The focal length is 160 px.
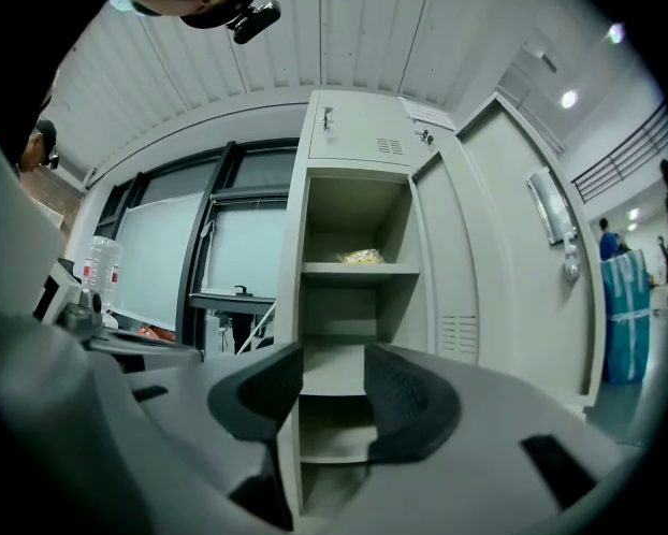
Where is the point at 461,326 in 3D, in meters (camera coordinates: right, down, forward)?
(0.200, 0.093, 0.209)

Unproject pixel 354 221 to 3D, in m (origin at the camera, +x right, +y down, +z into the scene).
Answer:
(0.084, -0.182, 0.627)

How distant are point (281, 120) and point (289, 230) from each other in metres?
1.543

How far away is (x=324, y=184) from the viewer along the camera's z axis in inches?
16.04

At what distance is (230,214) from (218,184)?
35.2 centimetres

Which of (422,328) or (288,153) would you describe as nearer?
(422,328)

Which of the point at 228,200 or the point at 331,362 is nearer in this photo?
the point at 331,362

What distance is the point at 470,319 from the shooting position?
0.192 m

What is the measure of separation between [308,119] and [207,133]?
5.443 feet

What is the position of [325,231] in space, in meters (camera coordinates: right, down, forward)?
(-0.037, -0.165, 0.727)

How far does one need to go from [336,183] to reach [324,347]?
463 mm

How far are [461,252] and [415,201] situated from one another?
0.160m

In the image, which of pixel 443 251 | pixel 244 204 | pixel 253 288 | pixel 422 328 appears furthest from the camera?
pixel 244 204

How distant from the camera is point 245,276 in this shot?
103.3 cm

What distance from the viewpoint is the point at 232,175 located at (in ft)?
4.279

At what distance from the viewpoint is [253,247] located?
42.67 inches

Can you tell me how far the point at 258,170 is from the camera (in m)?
1.356

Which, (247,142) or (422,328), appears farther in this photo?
(247,142)

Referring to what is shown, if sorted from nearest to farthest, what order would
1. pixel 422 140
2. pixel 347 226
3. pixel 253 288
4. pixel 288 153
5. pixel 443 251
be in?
pixel 443 251 → pixel 422 140 → pixel 347 226 → pixel 253 288 → pixel 288 153

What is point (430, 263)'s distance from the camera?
0.285 m

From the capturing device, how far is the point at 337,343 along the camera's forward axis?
20.21 inches

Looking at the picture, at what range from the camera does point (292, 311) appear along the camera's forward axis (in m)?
0.258

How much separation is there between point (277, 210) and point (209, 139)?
1.227m
